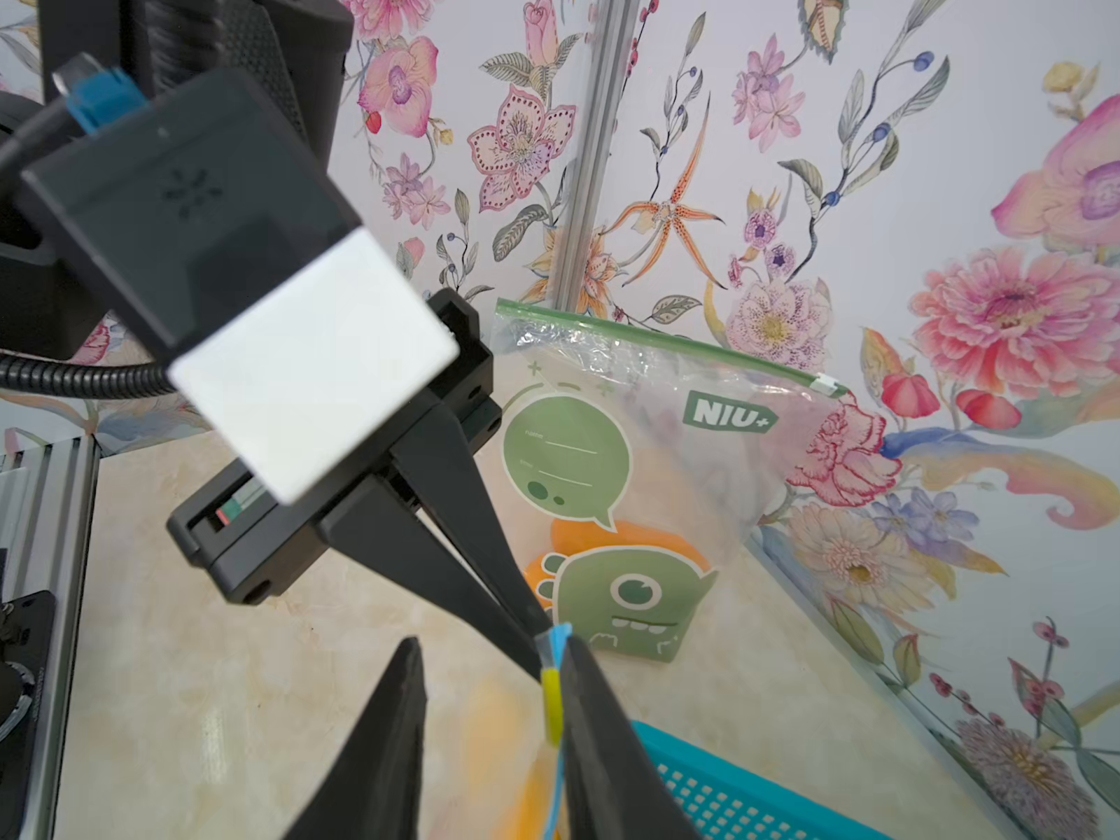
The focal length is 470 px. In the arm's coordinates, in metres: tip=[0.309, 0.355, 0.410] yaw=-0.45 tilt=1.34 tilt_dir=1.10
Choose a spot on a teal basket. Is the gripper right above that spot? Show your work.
Teal basket: pixel (736, 806)
Going straight down, the gripper lands: below the image
Offset right in the image ≈ 0.195 m
Offset up in the image ≈ 0.044 m
Image right, in the arm's axes = (cos(yaw), sin(yaw)) = (cos(-0.45), sin(-0.45)) = (0.900, -0.435)
Image up, in the arm's axes = (-sin(yaw), cos(yaw)) = (0.435, 0.900)
Move = offset right × image right + offset up × image up = 0.195 × (0.900, -0.435) + 0.044 × (0.435, 0.900) = (0.195, -0.045) m
Target = tip + move = (0.309, 0.355) + (0.195, -0.045) = (0.504, 0.310) m
Length of the move = √(0.195² + (-0.045)²) = 0.200 m
Lined up (within 0.02 m)? 0.200 ≥ 0.02, so no
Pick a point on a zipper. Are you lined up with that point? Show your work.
Zipper: pixel (684, 348)
Going straight down, the gripper lands: below the image
Offset right in the image ≈ 0.142 m
Offset up in the image ≈ 0.251 m
Image right, in the arm's axes = (cos(yaw), sin(yaw)) = (cos(-0.45), sin(-0.45)) = (0.900, -0.435)
Image up, in the arm's axes = (-sin(yaw), cos(yaw)) = (0.435, 0.900)
Move = offset right × image right + offset up × image up = 0.142 × (0.900, -0.435) + 0.251 × (0.435, 0.900) = (0.237, 0.164) m
Target = tip + move = (0.309, 0.355) + (0.237, 0.164) = (0.546, 0.519) m
Length of the move = √(0.237² + 0.164²) = 0.288 m
Lined up (within 0.02 m)? 0.288 ≥ 0.02, so no
